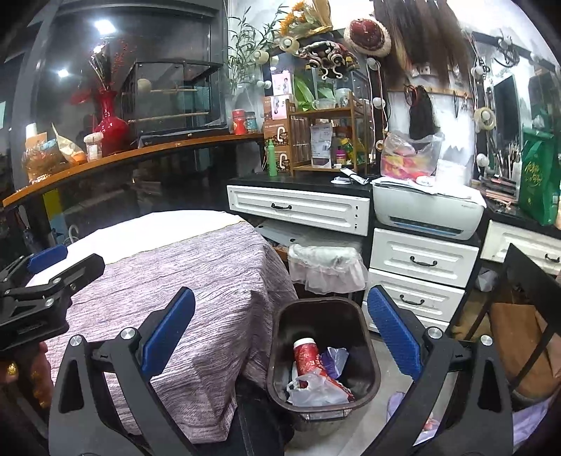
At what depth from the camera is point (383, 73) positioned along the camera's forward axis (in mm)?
780

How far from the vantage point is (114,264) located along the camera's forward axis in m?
0.410

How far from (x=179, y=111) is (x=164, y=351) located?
1.432 meters

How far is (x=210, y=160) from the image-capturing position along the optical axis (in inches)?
68.61

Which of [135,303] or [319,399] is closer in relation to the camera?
[135,303]

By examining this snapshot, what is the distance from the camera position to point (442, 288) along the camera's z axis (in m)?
0.637

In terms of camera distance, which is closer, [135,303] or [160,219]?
[135,303]

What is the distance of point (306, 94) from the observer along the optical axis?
3.038 ft

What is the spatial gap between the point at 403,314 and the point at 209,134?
1.295m

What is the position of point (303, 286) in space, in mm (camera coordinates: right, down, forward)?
(125, 334, 1171)

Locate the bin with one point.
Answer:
(280, 350)

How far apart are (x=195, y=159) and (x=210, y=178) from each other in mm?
242

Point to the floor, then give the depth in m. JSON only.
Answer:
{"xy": [382, 354], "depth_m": 0.822}

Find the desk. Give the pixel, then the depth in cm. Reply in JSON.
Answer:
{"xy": [181, 280], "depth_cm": 35.9}

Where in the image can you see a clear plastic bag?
(315, 389)

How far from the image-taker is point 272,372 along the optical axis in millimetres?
338

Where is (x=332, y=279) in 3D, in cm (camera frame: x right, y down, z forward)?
(22.2, 22.5, 89.6)

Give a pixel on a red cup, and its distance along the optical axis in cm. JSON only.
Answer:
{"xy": [307, 355], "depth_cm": 50.6}

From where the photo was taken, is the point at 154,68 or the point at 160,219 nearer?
the point at 160,219

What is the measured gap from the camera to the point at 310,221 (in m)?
0.925

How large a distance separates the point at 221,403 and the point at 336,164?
102.9 cm

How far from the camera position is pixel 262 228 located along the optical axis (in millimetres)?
1268
